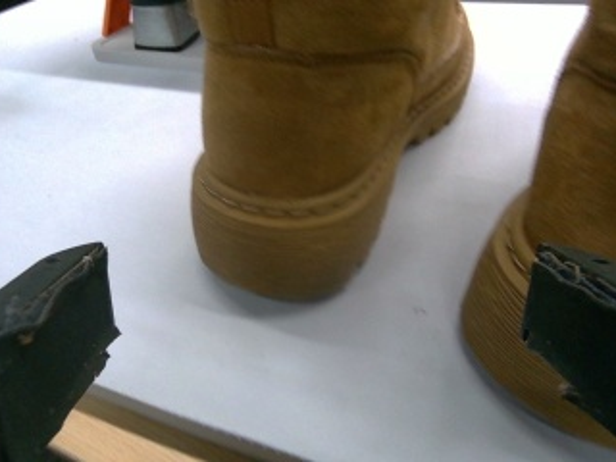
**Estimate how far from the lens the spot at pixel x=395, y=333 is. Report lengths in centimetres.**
17.5 cm

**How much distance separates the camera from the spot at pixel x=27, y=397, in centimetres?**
5.6 cm

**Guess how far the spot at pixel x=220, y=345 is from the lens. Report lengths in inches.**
6.8 in

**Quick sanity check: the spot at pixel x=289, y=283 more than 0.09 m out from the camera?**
yes

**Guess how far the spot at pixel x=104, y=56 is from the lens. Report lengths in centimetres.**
39.0 cm

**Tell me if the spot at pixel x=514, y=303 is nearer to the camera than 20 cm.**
yes

